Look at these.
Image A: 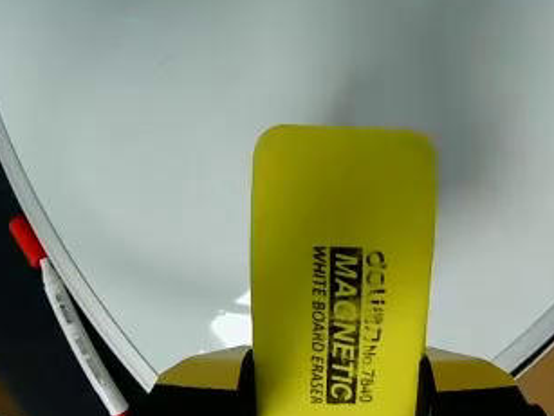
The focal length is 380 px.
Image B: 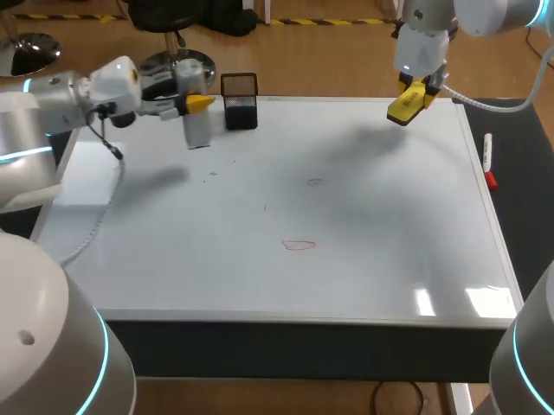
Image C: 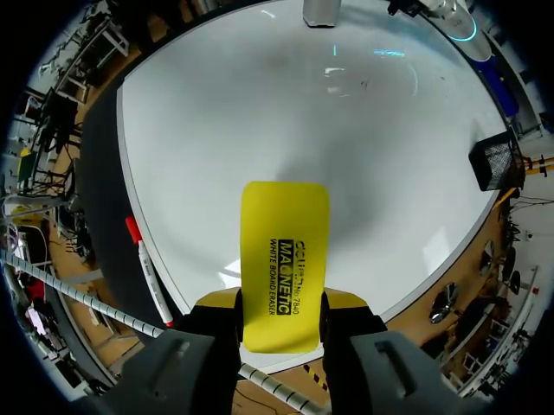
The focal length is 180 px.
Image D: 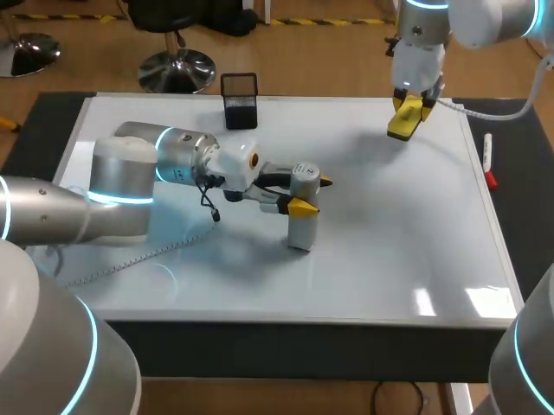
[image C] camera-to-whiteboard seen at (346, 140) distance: 0.18 metres
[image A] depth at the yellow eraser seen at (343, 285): 0.09 metres
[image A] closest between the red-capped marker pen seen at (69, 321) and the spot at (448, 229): the spot at (448, 229)
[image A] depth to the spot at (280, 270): 0.09 metres
